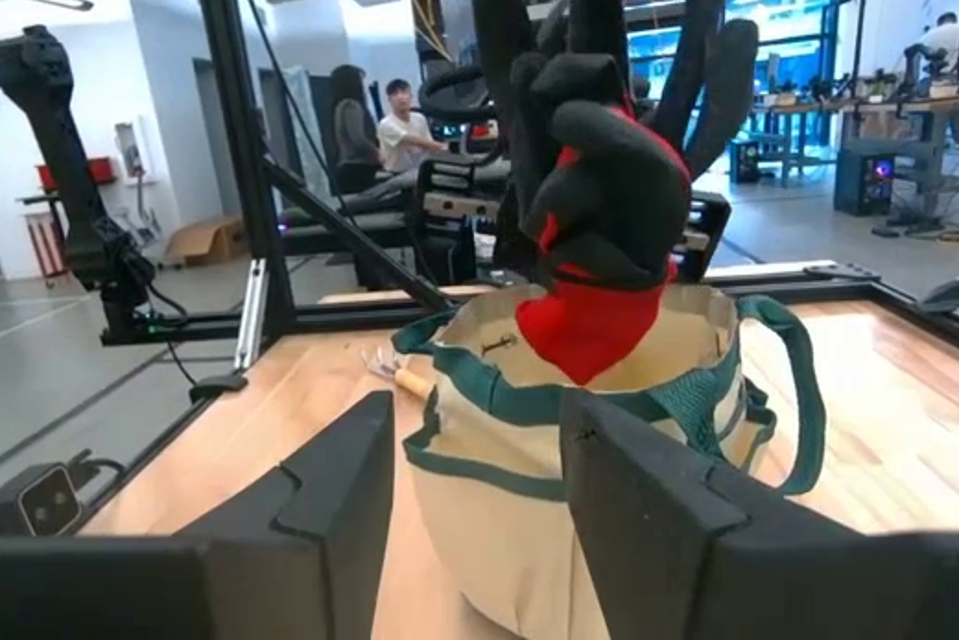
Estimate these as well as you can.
> How far forward, along the gripper's axis, is the bag located at [480, 452] from the tips of the jaws?
1. 8.0 centimetres
2. 27.1 centimetres
3. 18.0 centimetres
4. 12.0 centimetres
4
> In the tool frame, what's the up-or-down component of the offset to the bag located at [480, 452] from the tool axis?
1. 9.0 centimetres down
2. 9.0 centimetres up
1
